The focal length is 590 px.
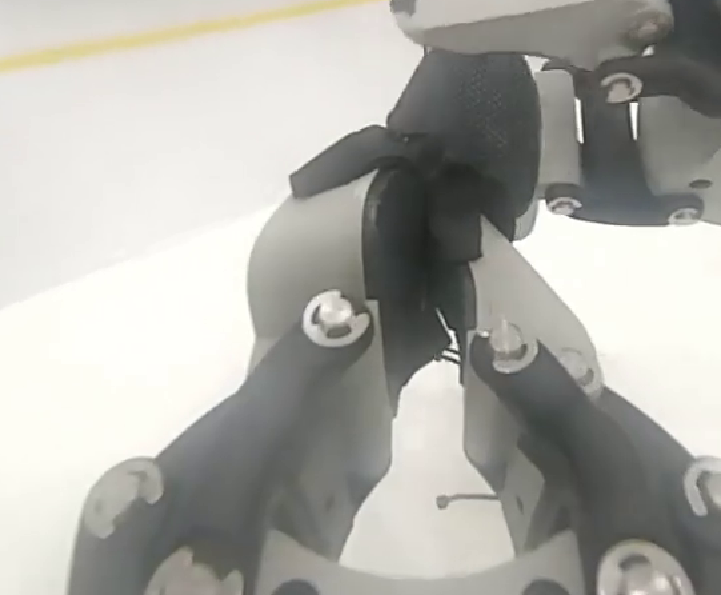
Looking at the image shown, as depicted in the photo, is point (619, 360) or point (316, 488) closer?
point (316, 488)

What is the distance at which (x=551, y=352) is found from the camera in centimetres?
8.9

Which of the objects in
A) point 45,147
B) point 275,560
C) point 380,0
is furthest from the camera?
point 380,0

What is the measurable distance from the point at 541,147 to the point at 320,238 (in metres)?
0.065

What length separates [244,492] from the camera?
0.077m

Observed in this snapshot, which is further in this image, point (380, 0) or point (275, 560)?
point (380, 0)

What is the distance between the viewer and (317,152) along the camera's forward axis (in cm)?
157.8

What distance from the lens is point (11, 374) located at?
0.383 meters

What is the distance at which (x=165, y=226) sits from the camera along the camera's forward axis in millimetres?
1393

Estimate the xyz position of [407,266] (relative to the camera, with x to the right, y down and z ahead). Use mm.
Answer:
(10, -8, 120)

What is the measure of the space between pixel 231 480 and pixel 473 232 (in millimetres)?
61

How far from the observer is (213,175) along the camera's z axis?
4.946ft

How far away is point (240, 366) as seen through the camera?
382mm

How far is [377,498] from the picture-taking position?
32.9 centimetres

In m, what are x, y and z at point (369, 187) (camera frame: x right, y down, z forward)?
(0.003, -0.023, 0.117)

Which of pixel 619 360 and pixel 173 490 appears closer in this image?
pixel 173 490

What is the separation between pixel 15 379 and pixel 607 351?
0.354 m

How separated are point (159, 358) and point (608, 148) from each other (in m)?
0.309

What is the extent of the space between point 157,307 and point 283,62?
1664mm

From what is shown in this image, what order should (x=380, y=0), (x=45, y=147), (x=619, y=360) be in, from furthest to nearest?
(x=380, y=0) → (x=45, y=147) → (x=619, y=360)

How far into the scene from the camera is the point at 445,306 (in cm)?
11.7

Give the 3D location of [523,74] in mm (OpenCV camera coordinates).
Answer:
(38, -52, 125)
